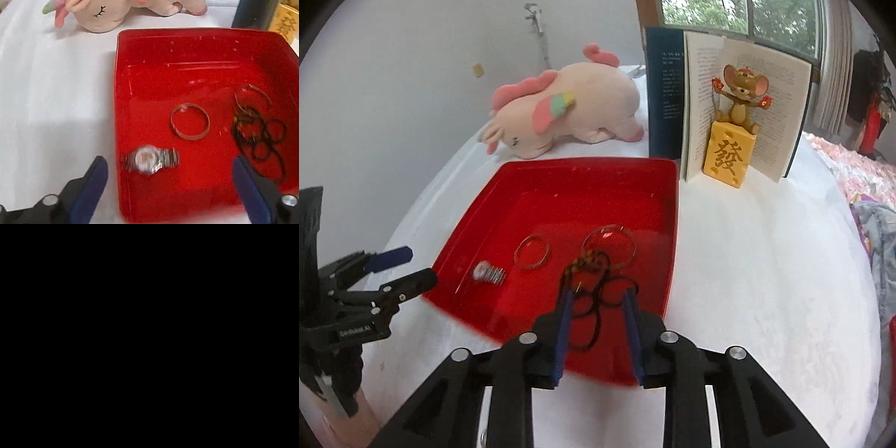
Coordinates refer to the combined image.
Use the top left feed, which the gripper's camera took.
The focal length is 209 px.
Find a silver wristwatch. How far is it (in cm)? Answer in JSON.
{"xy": [151, 160], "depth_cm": 21.2}
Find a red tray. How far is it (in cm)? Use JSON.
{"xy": [203, 51], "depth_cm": 30.2}
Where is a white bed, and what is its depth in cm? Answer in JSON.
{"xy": [16, 105], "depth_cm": 25.0}
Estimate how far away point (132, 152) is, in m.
0.22
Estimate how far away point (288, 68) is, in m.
0.27
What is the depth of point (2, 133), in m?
0.22
